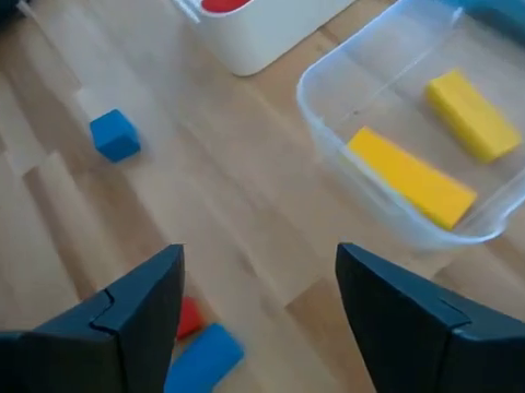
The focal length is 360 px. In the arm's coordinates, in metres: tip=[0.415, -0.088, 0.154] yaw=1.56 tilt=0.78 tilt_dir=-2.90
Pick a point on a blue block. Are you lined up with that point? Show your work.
Blue block: at (116, 138)
Spot straight below the gripper: (299, 306)
Offset right in the picture ≈ -0.142 m
Offset up in the picture ≈ 0.139 m
Picture right, in the arm's axes = (cos(yaw), sin(yaw)) = (cos(1.56), sin(1.56)) = (0.011, 1.000)
Picture up, in the arm's axes = (-sin(yaw), cos(yaw)) = (-1.000, 0.011)
Move = offset right × picture right + offset up × picture up = -0.142 × (0.011, 1.000) + 0.139 × (-1.000, 0.011) = (-0.141, -0.140) m
Goal = tip + move = (0.415, -0.088) + (-0.141, -0.140) = (0.274, -0.228) m
Length of the move = √((-0.141)² + (-0.140)²) = 0.199 m
Lined up (within 0.02 m)? 0.199 ≥ 0.02, so no
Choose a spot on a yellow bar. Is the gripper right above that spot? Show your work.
Yellow bar: at (441, 197)
Spot straight below the gripper: (299, 306)
Offset right in the picture ≈ 0.102 m
Offset up in the picture ≈ 0.068 m
Picture right, in the arm's axes = (cos(yaw), sin(yaw)) = (cos(1.56), sin(1.56)) = (0.011, 1.000)
Picture up, in the arm's axes = (-sin(yaw), cos(yaw)) = (-1.000, 0.011)
Move = offset right × picture right + offset up × picture up = 0.102 × (0.011, 1.000) + 0.068 × (-1.000, 0.011) = (-0.067, 0.103) m
Goal = tip + move = (0.415, -0.088) + (-0.067, 0.103) = (0.348, 0.015) m
Length of the move = √((-0.067)² + 0.103²) = 0.123 m
Lined up (within 0.02 m)? 0.123 ≥ 0.02, so no
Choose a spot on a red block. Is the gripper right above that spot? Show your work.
Red block: at (191, 318)
Spot straight below the gripper: (299, 306)
Offset right in the picture ≈ -0.076 m
Offset up in the picture ≈ -0.007 m
Picture right, in the arm's axes = (cos(yaw), sin(yaw)) = (cos(1.56), sin(1.56)) = (0.011, 1.000)
Picture up, in the arm's axes = (-sin(yaw), cos(yaw)) = (-1.000, 0.011)
Move = offset right × picture right + offset up × picture up = -0.076 × (0.011, 1.000) + (-0.007) × (-1.000, 0.011) = (0.006, -0.076) m
Goal = tip + move = (0.415, -0.088) + (0.006, -0.076) = (0.421, -0.164) m
Length of the move = √(0.006² + (-0.076)²) = 0.076 m
Lined up (within 0.02 m)? 0.076 ≥ 0.02, so no
